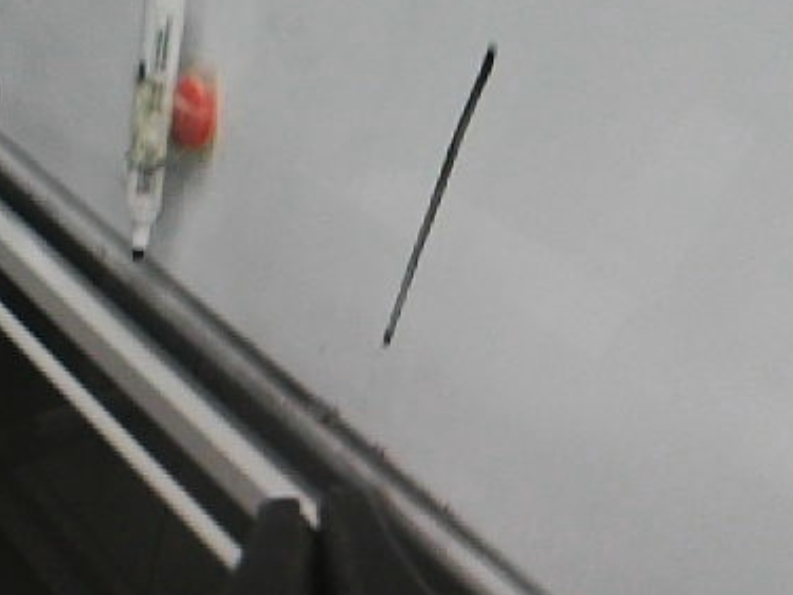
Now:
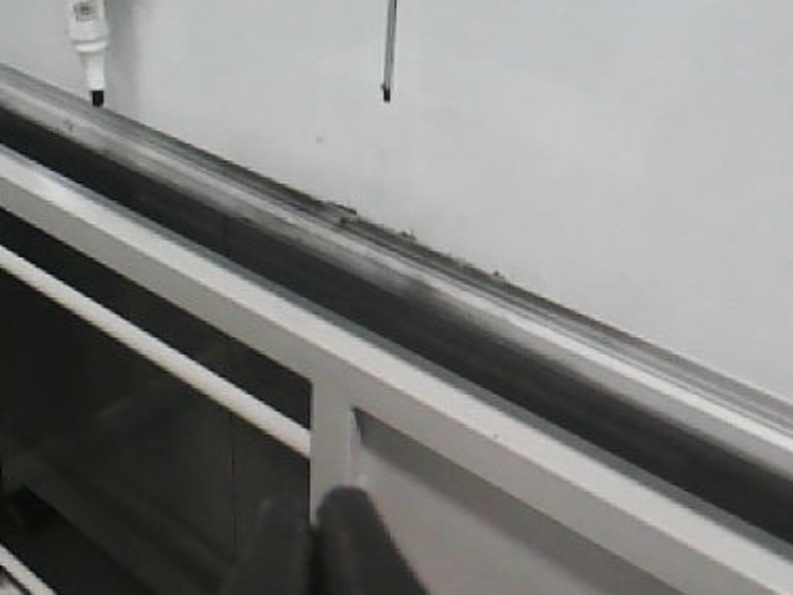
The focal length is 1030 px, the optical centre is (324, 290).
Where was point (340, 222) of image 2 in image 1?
[323, 419]
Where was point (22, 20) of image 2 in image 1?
[83, 150]
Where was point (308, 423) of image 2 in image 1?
hidden
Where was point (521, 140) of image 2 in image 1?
[486, 420]
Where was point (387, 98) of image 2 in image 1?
[386, 341]
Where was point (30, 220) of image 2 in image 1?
[45, 309]
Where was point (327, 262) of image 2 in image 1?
[304, 447]
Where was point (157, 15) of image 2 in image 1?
[206, 200]
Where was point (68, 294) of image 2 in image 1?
[63, 377]
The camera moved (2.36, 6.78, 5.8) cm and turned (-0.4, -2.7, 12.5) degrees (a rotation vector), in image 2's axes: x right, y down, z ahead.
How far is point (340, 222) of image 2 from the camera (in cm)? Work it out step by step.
Same point in image 1: (323, 419)
Lens distortion: small
With the camera's turn undone = (323, 419) rotated by (0.4, 2.7, -12.5) degrees = (398, 404)
Shift in y = 404 − 222 = 182 px
Pixels from centre = 404 − 290 = 114 px
Depth = (focal length × move down − pixels from centre × move ahead) ÷ shift = (1030 × 6.78 − 114 × 5.8) ÷ 182 = (6983.4 − 661.2) ÷ 182 = 6322.2 ÷ 182 = 34.7 cm
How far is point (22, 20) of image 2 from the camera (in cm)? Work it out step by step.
Same point in image 1: (83, 150)
Lens distortion: small
With the camera's turn undone = (83, 150) rotated by (0.4, 2.7, -12.5) degrees = (108, 194)
Shift in y = 194 − 20 = 174 px
Pixels from centre = 194 − 290 = -96 px
Depth = (focal length × move down − pixels from centre × move ahead) ÷ shift = (1030 × 6.78 − (-96) × 5.8) ÷ 174 = (6983.4 − (-556.8)) ÷ 174 = 7540.2 ÷ 174 = 43.3 cm
